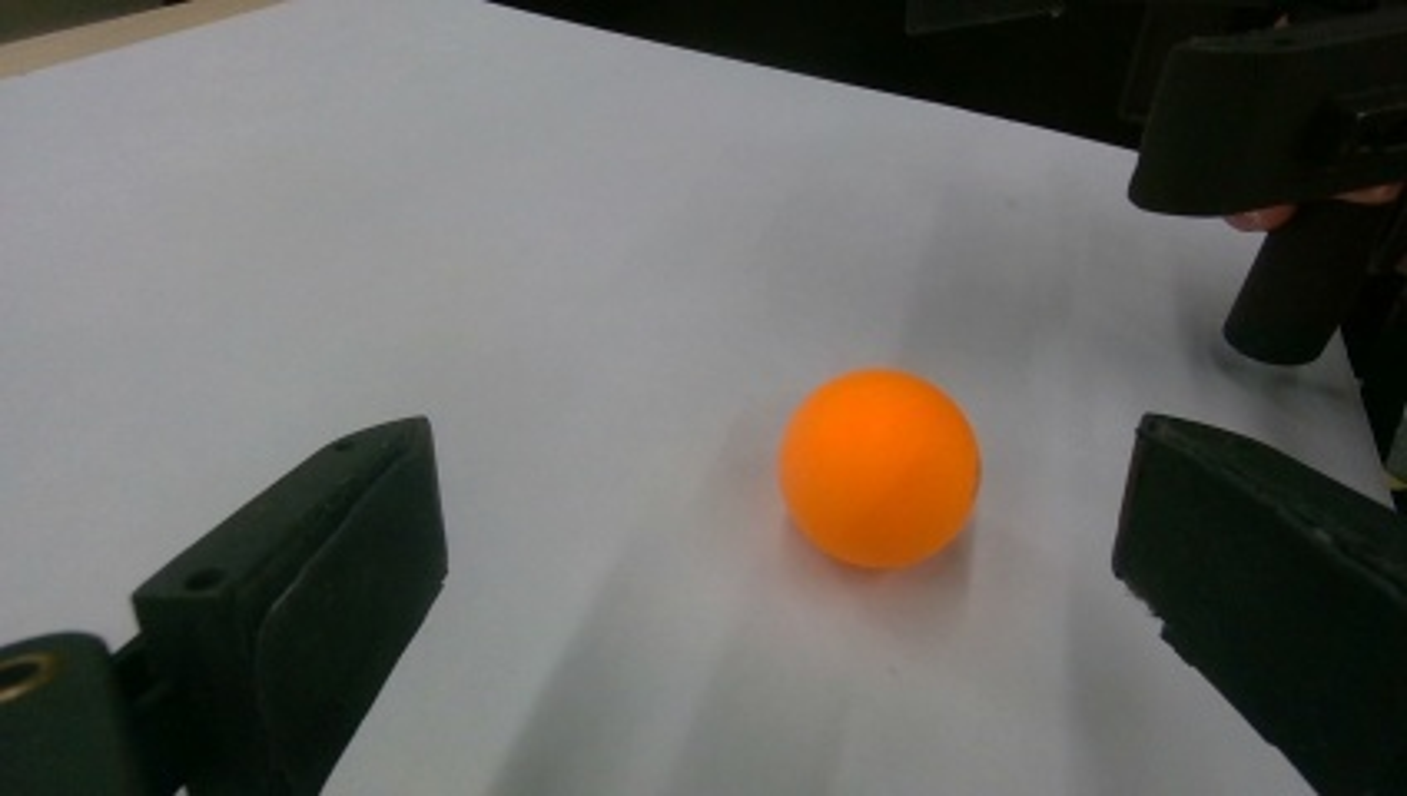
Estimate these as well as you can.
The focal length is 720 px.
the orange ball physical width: 4 cm.
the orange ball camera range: 13 cm.
